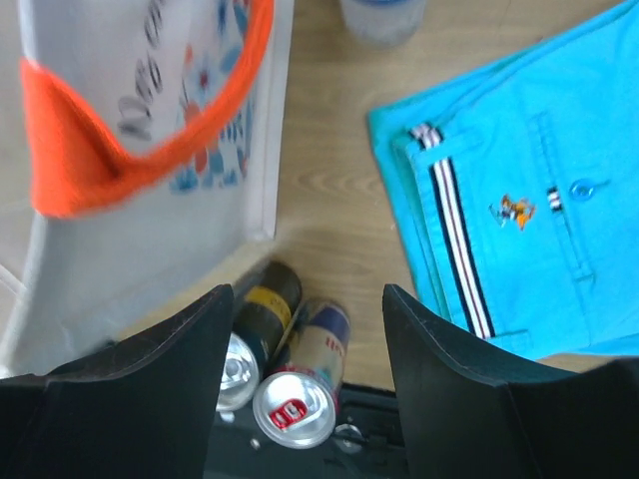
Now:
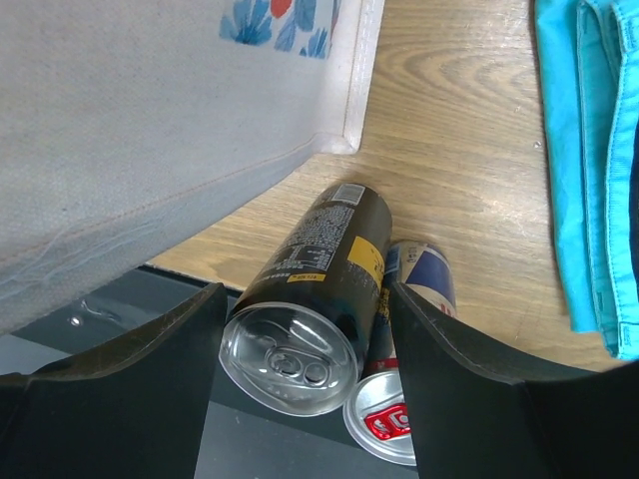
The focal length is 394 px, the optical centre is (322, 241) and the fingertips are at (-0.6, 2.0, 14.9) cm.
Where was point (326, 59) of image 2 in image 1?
[242, 184]
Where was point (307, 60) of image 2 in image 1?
[224, 189]
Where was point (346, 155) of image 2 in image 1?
[266, 242]
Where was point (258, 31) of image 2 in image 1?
[190, 182]
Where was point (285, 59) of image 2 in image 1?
[209, 192]
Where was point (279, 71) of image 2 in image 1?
[207, 200]
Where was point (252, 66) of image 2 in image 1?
[190, 201]
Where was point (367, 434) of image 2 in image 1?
[271, 425]
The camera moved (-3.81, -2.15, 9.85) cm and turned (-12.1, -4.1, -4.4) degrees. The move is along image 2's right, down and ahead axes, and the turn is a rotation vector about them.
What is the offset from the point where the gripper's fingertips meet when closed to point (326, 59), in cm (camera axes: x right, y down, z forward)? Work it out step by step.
In image 1: (242, 184)
Lens distortion: small
Corrected for the turn = (242, 184) rotated by (12.1, 4.1, 4.4) degrees = (275, 91)
Disparity in x = 275 - 326 = -51 px
Pixels from centre = 275 - 322 = -47 px
Depth = (focal length * move right - pixels from centre * move ahead) / disparity = (394 * (-3.81) - (-47) * 9.85) / (-51) = (-1501.14 - (-462.95)) / (-51) = -1038.19 / (-51) = 20.4 cm
Right of the camera = (x - centre x) * depth / focal length = (326 - 322) * 20.4 / 394 = 0.2 cm
Down from the camera = (y - centre y) * depth / focal length = (59 - 241) * 20.4 / 394 = -9.4 cm
From the fingertips = (right, down, depth) - fingertips = (0.2, -9.4, 20.4) - (-0.6, 2.0, 14.9) = (0.8, -11.4, 5.5) cm
Would closing now pinch that exact spot? no
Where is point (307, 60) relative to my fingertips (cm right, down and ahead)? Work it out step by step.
In image 1: (224, 189)
Lens distortion: small
Corrected for the turn = (224, 189) rotated by (12.1, 4.1, 4.4) degrees = (257, 95)
Disparity in x = 257 - 307 = -50 px
Pixels from centre = 257 - 322 = -65 px
Depth = (focal length * move right - pixels from centre * move ahead) / disparity = (394 * (-3.81) - (-65) * 9.85) / (-50) = (-1501.14 - (-640.25)) / (-50) = -860.89 / (-50) = 17.2 cm
Right of the camera = (x - centre x) * depth / focal length = (307 - 322) * 17.2 / 394 = -0.7 cm
Down from the camera = (y - centre y) * depth / focal length = (60 - 241) * 17.2 / 394 = -7.9 cm
From the fingertips = (right, down, depth) - fingertips = (-0.7, -7.9, 17.2) - (-0.6, 2.0, 14.9) = (-0.1, -9.9, 2.3) cm
Would closing now pinch that exact spot? no
